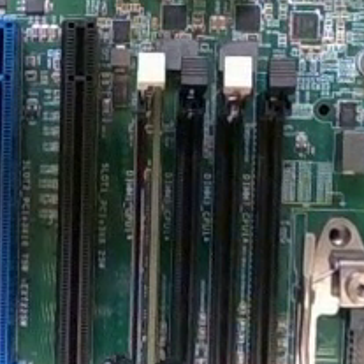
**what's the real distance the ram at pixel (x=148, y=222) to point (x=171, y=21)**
About 5.2 centimeters.

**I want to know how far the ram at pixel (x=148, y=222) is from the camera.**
About 18.2 centimeters.

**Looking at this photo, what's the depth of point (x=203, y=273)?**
About 18.1 centimeters.

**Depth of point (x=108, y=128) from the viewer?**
About 18.0 centimeters.

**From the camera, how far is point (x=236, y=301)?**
About 18.1 centimeters.

